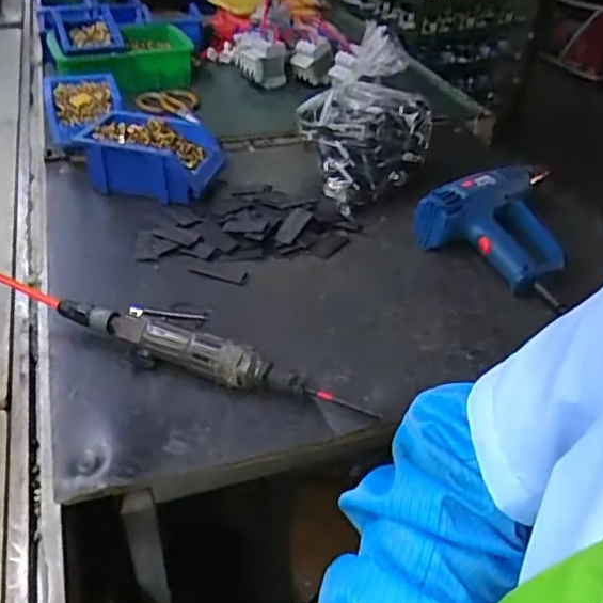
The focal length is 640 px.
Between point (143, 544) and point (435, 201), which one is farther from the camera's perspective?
point (435, 201)

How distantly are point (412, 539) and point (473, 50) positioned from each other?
7.600ft

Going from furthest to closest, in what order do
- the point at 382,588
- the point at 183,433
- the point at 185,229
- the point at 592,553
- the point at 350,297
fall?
the point at 185,229 → the point at 350,297 → the point at 183,433 → the point at 382,588 → the point at 592,553

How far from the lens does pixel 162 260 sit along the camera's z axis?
0.77 meters

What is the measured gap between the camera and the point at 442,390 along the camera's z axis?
0.39 m

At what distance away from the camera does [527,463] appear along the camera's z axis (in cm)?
31.4

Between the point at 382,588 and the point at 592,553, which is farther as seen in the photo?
the point at 382,588

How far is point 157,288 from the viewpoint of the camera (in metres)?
0.74

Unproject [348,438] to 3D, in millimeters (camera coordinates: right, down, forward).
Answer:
(42, 123, 573)

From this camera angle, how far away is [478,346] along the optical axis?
0.66 m

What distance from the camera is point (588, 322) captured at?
31.2cm

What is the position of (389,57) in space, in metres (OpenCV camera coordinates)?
(0.122, -0.341, 0.905)

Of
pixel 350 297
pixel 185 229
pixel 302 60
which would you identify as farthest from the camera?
pixel 302 60

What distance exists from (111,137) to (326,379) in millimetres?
465

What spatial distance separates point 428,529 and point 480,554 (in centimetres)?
3.0

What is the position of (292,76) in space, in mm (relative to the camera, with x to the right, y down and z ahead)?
(-16, -426, 1224)

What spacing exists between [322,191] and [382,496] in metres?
0.60

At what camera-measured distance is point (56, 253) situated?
772 mm

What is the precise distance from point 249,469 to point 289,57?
0.91 meters

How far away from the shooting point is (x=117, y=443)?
0.55 metres

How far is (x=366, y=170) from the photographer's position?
0.88m

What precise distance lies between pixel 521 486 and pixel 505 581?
61mm

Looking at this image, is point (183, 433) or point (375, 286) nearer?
point (183, 433)
